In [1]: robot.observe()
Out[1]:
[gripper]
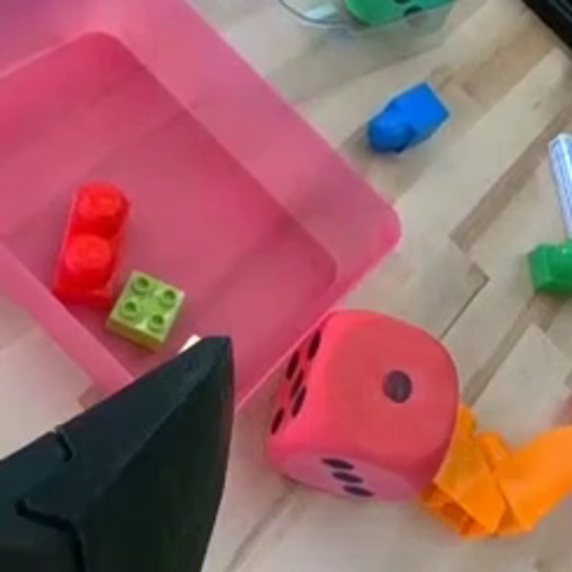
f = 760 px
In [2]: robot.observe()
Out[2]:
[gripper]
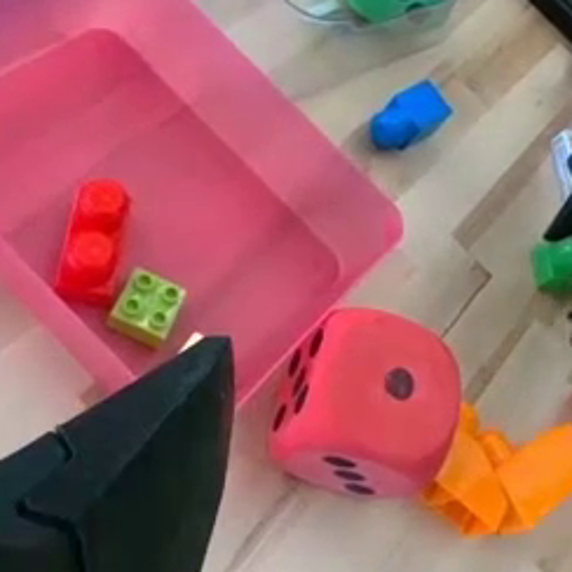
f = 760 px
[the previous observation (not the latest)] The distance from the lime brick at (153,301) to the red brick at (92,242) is 0.05 meters.
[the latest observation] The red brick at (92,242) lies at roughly 0.40 meters from the camera.
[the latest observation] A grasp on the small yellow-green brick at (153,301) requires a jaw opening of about 0.03 meters.
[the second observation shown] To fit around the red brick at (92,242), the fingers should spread 0.03 meters.
